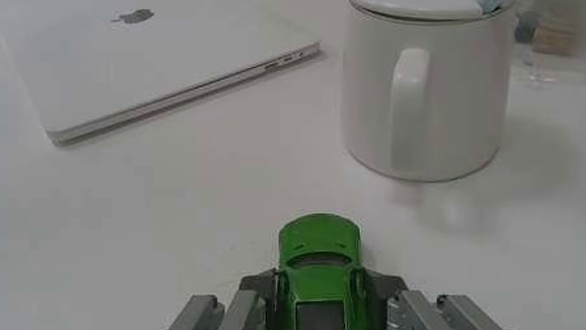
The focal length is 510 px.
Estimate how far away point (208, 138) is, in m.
0.32
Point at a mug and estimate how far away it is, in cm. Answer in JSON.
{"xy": [421, 70], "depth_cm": 21.4}
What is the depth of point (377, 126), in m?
0.26
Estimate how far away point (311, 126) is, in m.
0.32
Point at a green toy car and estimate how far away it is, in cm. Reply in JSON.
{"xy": [321, 271], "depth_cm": 20.3}
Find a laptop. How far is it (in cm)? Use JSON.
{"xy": [151, 56], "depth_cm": 38.9}
